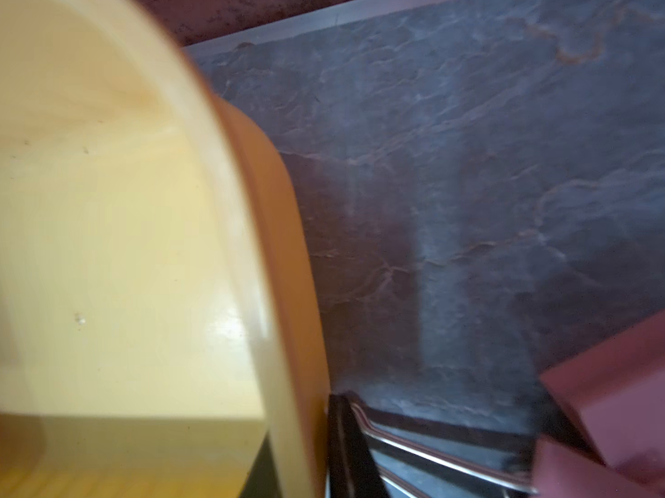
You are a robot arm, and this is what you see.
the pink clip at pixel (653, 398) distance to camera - 8.4 centimeters
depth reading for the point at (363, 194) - 12.9 centimeters
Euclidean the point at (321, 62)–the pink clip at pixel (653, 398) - 15.3 centimeters
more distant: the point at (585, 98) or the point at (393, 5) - The point at (393, 5)
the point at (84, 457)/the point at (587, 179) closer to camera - The point at (587, 179)
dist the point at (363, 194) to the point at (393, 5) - 7.8 centimeters
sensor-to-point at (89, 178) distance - 12.2 centimeters
